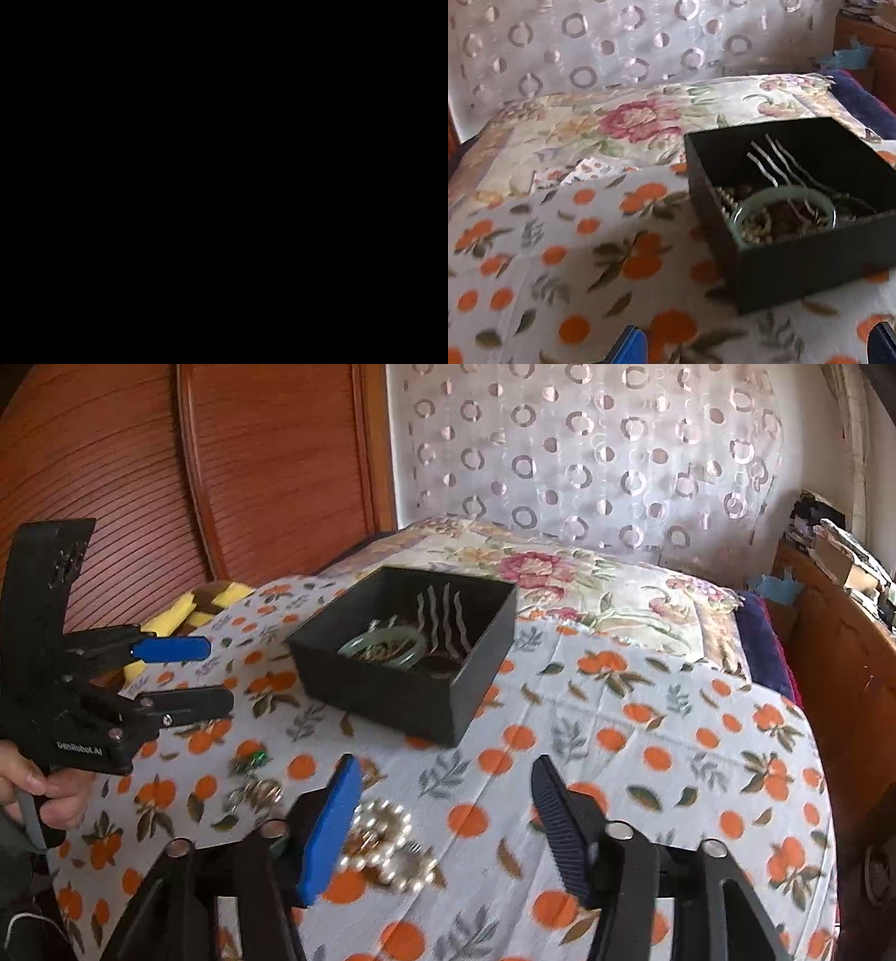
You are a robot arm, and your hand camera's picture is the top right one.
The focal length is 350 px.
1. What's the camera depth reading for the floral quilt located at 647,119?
109.9cm or so.
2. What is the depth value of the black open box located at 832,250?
Looks like 16.7cm.
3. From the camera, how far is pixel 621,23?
185.0cm or so.
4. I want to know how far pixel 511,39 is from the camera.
Approximately 177.3cm.
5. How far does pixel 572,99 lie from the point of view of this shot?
About 132.3cm.
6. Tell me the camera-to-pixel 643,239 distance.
The camera is 25.3cm from pixel 643,239.
